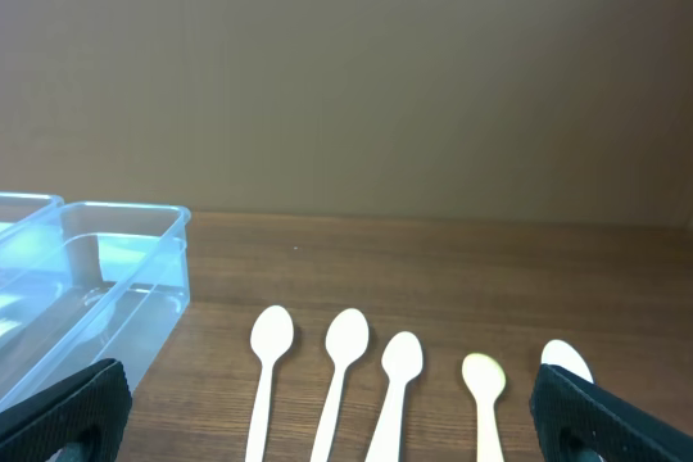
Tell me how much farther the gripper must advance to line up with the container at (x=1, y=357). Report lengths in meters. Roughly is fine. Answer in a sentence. The fingertips would come level with the container at (x=1, y=357) after a forward move of 0.20 m.
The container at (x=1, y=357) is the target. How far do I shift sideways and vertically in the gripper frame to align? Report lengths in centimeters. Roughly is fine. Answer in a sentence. To line the gripper up with the container at (x=1, y=357) in its own frame, it should move 28 cm to the left and 17 cm down.
